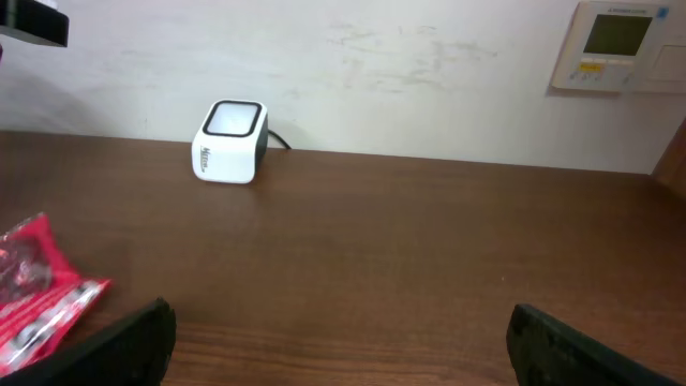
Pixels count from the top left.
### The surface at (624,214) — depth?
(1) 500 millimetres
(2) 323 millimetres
(1) 500 millimetres

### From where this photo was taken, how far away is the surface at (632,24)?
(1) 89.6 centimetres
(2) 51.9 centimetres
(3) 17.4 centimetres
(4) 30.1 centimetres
(2) 51.9 centimetres

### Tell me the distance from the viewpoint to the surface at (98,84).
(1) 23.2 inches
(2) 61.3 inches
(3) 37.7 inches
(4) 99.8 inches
(1) 23.2 inches

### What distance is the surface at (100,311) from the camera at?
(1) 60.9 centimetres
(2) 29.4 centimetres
(2) 29.4 centimetres

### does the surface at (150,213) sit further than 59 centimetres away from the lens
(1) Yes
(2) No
(2) No

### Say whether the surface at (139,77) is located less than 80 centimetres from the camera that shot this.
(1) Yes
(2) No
(1) Yes

